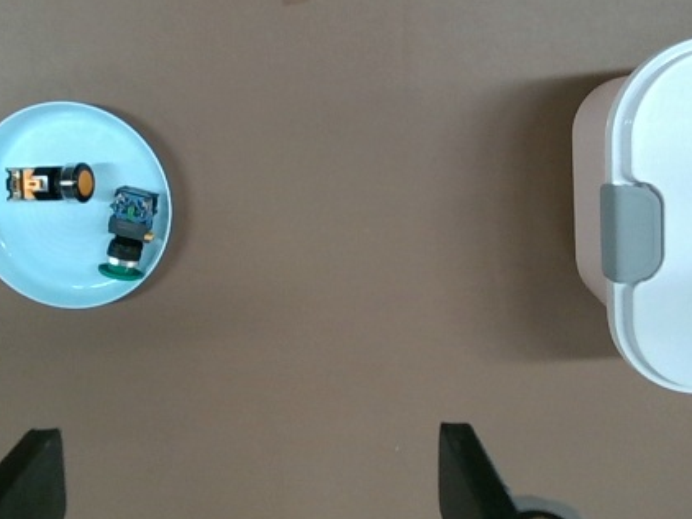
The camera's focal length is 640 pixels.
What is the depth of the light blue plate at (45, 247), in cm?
59.2
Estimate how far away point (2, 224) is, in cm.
58.0
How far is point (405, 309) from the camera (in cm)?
58.2
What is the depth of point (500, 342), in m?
0.58
